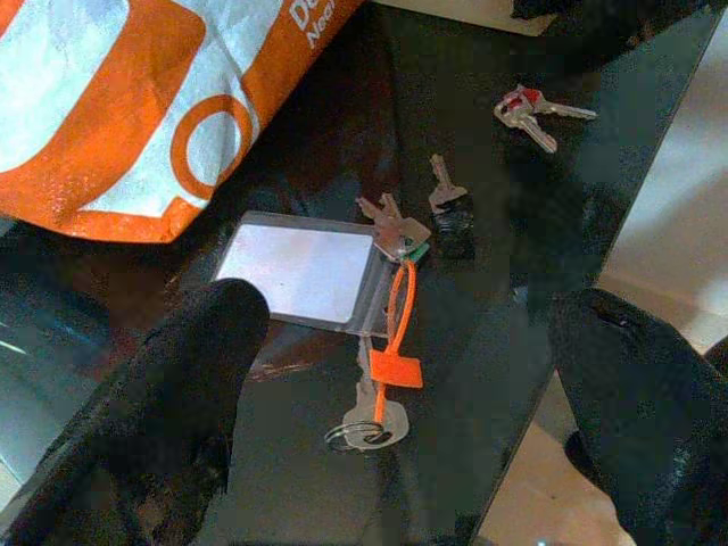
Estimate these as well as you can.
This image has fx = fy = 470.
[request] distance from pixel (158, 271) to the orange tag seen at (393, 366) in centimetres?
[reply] 15.9
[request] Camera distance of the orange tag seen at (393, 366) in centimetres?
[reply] 20.3
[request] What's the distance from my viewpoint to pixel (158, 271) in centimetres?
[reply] 27.5
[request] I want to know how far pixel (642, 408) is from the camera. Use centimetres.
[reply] 7.0
